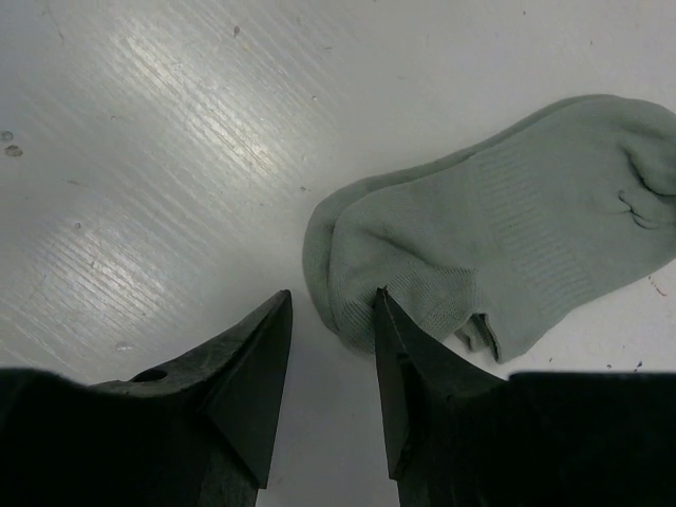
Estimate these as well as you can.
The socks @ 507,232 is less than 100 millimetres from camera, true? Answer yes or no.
no

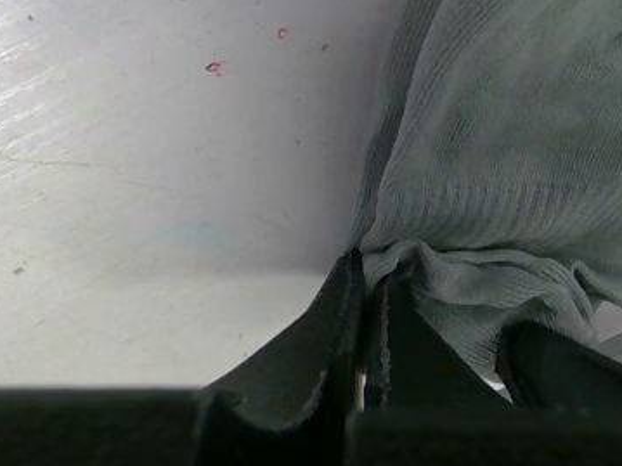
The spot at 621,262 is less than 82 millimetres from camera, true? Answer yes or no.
no

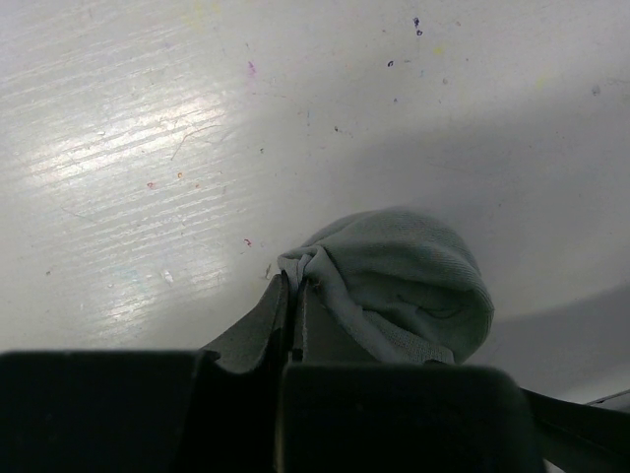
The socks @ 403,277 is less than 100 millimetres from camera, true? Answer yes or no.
no

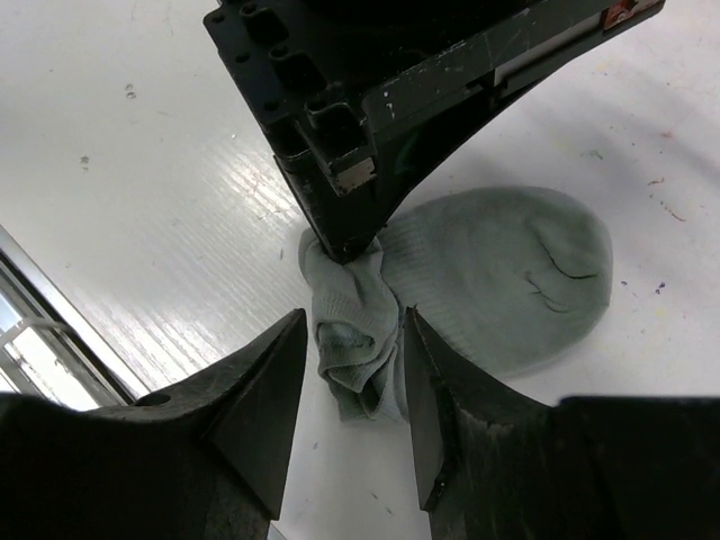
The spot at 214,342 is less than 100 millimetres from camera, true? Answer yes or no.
no

